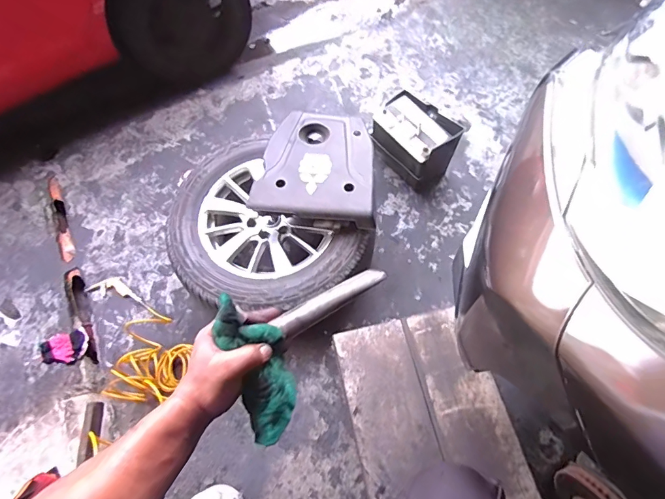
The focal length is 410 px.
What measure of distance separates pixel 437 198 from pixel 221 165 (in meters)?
0.870

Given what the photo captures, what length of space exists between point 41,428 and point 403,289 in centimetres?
131.0

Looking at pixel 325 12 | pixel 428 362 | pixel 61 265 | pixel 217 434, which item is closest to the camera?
pixel 428 362

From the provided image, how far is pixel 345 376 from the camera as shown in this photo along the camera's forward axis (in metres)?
1.110

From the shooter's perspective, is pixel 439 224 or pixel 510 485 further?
pixel 439 224

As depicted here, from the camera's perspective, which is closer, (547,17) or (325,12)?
(547,17)

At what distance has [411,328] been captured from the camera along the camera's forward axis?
1160 millimetres

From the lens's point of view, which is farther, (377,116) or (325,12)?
(325,12)

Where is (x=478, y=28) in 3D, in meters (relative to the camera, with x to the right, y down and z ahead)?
(0.750, -1.135, 2.103)

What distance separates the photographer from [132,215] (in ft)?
5.664

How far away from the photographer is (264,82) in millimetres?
2025

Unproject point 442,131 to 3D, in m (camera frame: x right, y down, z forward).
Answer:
(0.409, -0.438, 1.523)

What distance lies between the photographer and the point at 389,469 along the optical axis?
39.50 inches

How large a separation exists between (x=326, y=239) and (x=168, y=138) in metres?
1.023

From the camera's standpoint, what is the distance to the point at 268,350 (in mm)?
465

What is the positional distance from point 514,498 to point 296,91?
1814mm

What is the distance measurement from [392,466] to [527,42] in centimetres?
204.7

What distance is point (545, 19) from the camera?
2083 mm

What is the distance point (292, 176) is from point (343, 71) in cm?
94.9

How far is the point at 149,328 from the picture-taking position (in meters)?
1.496

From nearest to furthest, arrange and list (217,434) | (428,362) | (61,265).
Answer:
1. (428,362)
2. (217,434)
3. (61,265)

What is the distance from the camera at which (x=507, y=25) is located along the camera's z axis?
2103mm

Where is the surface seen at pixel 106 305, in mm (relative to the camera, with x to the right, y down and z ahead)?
(-855, 214, 1548)
